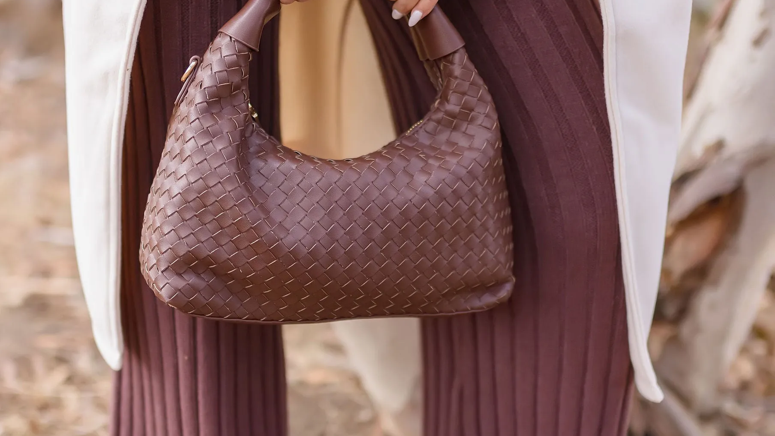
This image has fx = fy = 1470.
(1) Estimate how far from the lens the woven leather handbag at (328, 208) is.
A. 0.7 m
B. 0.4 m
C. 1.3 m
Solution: C. 1.3 m
